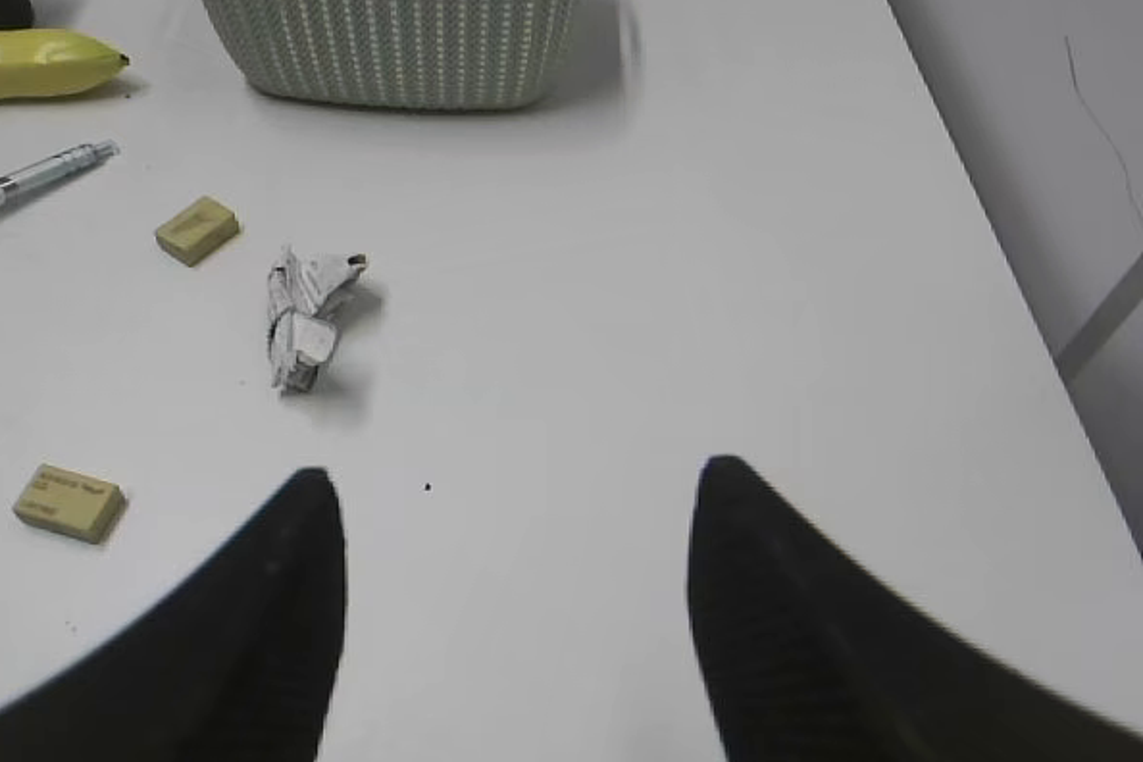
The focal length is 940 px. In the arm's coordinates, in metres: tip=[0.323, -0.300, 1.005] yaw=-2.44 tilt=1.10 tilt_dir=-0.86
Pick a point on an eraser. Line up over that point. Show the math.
Eraser: at (62, 501)
Spot straight below the gripper: below the image
Offset right in the image ≈ -0.168 m
Offset up in the image ≈ 0.119 m
Image right, in the arm's axes = (cos(yaw), sin(yaw)) = (cos(-2.44), sin(-2.44)) = (-0.764, -0.645)
Image up, in the arm's axes = (-sin(yaw), cos(yaw)) = (0.645, -0.764)
Move = offset right * image right + offset up * image up = -0.168 * (-0.764, -0.645) + 0.119 * (0.645, -0.764) = (0.205, 0.017) m
New position = tip + move = (0.323, -0.300) + (0.205, 0.017) = (0.528, -0.283) m
Distance to move = sqrt(0.205^2 + 0.017^2) = 0.206 m
Lined up to begin with (within 0.02 m)? 0.206 >= 0.02, so no
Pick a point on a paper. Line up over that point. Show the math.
Paper: at (306, 293)
Spot straight below the gripper: below the image
Offset right in the image ≈ -0.090 m
Offset up in the image ≈ 0.217 m
Image right, in the arm's axes = (cos(yaw), sin(yaw)) = (cos(-2.44), sin(-2.44)) = (-0.764, -0.645)
Image up, in the arm's axes = (-sin(yaw), cos(yaw)) = (0.645, -0.764)
Move = offset right * image right + offset up * image up = -0.090 * (-0.764, -0.645) + 0.217 * (0.645, -0.764) = (0.209, -0.108) m
New position = tip + move = (0.323, -0.300) + (0.209, -0.108) = (0.532, -0.408) m
Distance to move = sqrt(0.209^2 + (-0.108)^2) = 0.235 m
Lined up to begin with (within 0.02 m)? 0.235 >= 0.02, so no
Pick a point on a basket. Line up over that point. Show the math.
Basket: at (401, 10)
Spot straight below the gripper: below the image
Offset right in the image ≈ -0.052 m
Offset up in the image ≈ 0.349 m
Image right, in the arm's axes = (cos(yaw), sin(yaw)) = (cos(-2.44), sin(-2.44)) = (-0.764, -0.645)
Image up, in the arm's axes = (-sin(yaw), cos(yaw)) = (0.645, -0.764)
Move = offset right * image right + offset up * image up = -0.052 * (-0.764, -0.645) + 0.349 * (0.645, -0.764) = (0.265, -0.233) m
New position = tip + move = (0.323, -0.300) + (0.265, -0.233) = (0.588, -0.533) m
Distance to move = sqrt(0.265^2 + (-0.233)^2) = 0.353 m
Lined up to begin with (within 0.02 m)? 0.353 >= 0.02, so no
